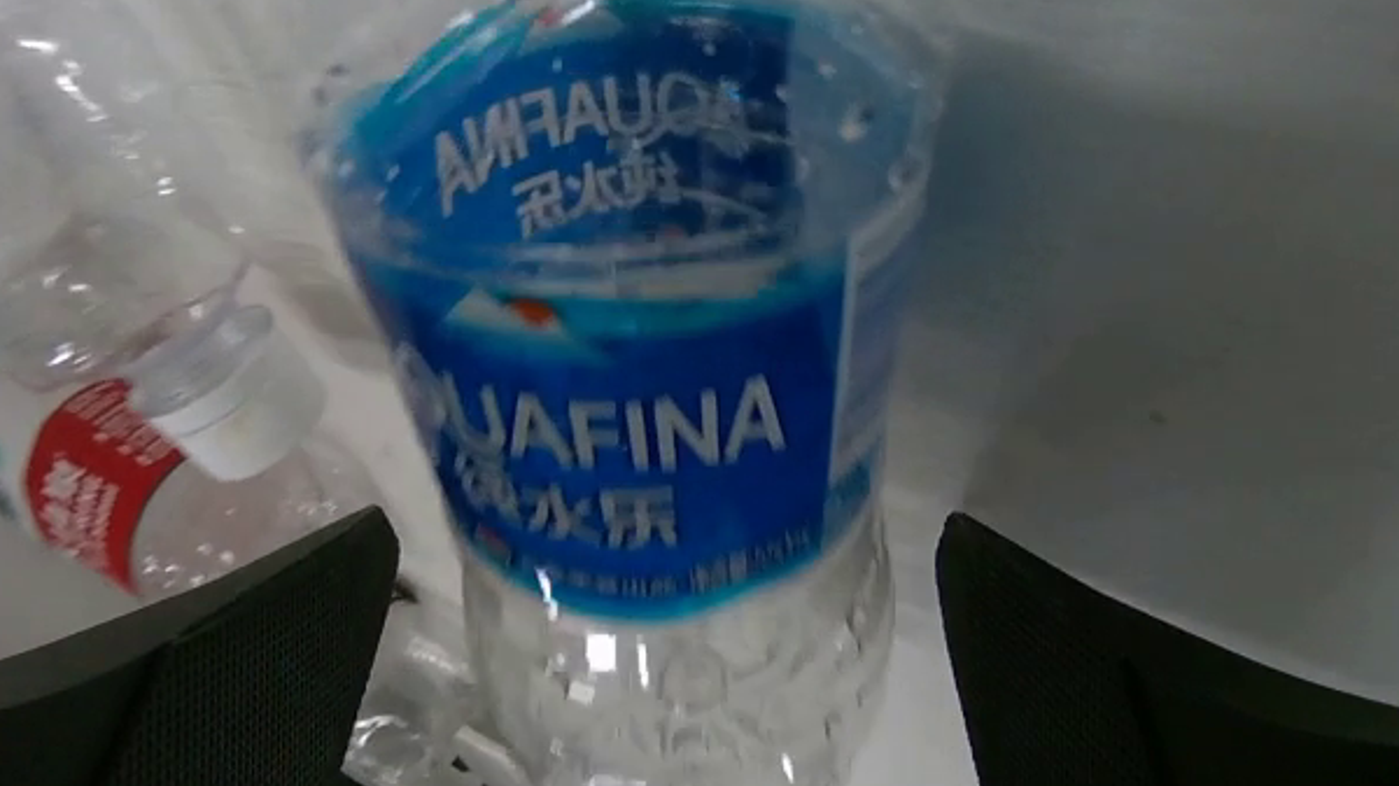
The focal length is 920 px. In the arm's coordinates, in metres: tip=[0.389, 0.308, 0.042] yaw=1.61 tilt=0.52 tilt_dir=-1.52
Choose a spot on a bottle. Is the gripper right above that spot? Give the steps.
Bottle: at (66, 462)
Spot straight below the gripper: (734, 427)
Offset right in the picture ≈ -0.199 m
Offset up in the picture ≈ -0.091 m
Picture right, in the arm's axes = (cos(yaw), sin(yaw)) = (cos(1.61), sin(1.61)) = (-0.039, 0.999)
Picture up, in the arm's axes = (-sin(yaw), cos(yaw)) = (-0.999, -0.039)
Move = offset right × picture right + offset up × picture up = -0.199 × (-0.039, 0.999) + (-0.091) × (-0.999, -0.039) = (0.099, -0.195) m
Target = tip + move = (0.389, 0.308) + (0.099, -0.195) = (0.488, 0.113) m
Distance to move = √(0.099² + (-0.195)²) = 0.219 m
Lined up (within 0.02 m)? 0.219 ≥ 0.02, so no
